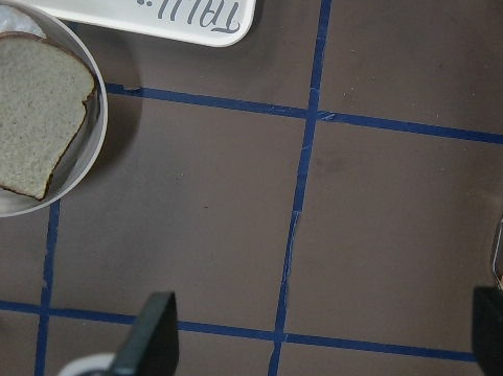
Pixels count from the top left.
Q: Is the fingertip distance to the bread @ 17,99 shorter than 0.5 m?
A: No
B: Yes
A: B: Yes
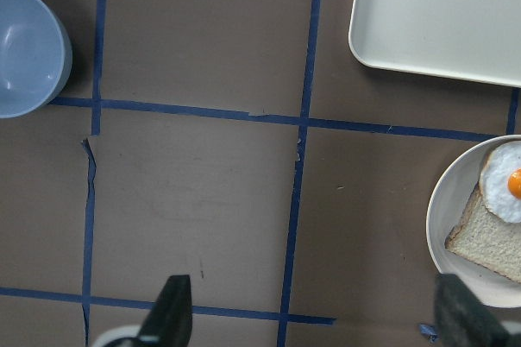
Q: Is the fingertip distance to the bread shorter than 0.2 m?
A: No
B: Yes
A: A: No
